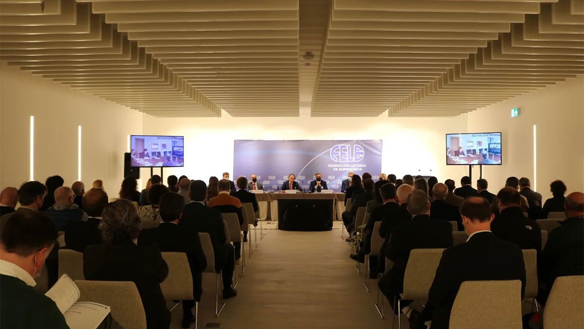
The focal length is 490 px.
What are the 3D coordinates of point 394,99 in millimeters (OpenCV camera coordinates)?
(2277, -1439, 10781)

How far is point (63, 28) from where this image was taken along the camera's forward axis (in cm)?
551

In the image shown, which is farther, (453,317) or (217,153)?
(217,153)

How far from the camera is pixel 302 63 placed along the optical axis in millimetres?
9891

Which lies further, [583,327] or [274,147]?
[274,147]

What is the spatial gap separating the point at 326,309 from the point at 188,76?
512 cm

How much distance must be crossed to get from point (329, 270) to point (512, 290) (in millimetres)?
3927

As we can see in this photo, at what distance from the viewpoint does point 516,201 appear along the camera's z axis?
162 inches

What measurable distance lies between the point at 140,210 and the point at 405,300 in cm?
277

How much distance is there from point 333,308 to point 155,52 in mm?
4100

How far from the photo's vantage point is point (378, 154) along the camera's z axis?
15.2 m

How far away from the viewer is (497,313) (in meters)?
2.59

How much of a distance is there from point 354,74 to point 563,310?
581 centimetres

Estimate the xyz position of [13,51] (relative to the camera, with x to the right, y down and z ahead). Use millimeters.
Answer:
(-3775, -1526, 6582)

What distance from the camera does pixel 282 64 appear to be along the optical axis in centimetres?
733

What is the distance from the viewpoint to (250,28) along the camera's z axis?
18.0ft

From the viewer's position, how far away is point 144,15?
529cm

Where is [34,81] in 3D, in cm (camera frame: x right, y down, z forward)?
(-455, -146, 858)

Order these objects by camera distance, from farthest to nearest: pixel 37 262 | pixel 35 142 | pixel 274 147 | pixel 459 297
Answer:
pixel 274 147 > pixel 35 142 > pixel 459 297 > pixel 37 262

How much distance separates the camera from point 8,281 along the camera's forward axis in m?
1.48

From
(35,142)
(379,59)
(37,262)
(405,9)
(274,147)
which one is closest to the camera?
(37,262)

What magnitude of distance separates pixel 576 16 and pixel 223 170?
38.2ft
